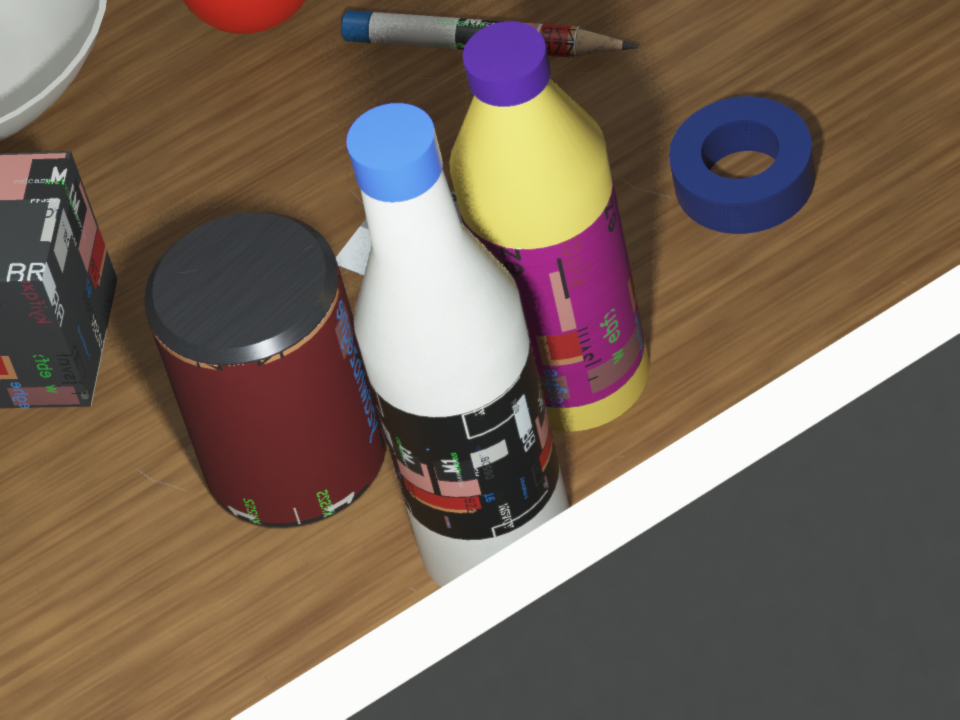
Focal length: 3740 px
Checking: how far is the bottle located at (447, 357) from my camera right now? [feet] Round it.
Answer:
Approximately 4 ft.
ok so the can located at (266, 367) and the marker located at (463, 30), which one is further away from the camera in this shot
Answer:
The farther one is the marker.
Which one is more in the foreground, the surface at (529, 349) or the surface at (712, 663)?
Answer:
The surface at (712, 663) sits closer.
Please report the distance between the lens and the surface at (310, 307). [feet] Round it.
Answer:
About 5 ft.
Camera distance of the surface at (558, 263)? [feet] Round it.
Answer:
The surface at (558, 263) sits about 5 ft away.
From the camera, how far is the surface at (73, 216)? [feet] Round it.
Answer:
Estimated at 5 ft.
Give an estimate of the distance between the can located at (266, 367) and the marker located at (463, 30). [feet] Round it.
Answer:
roughly 1 ft
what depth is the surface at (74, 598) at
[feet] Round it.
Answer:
5 ft or so.
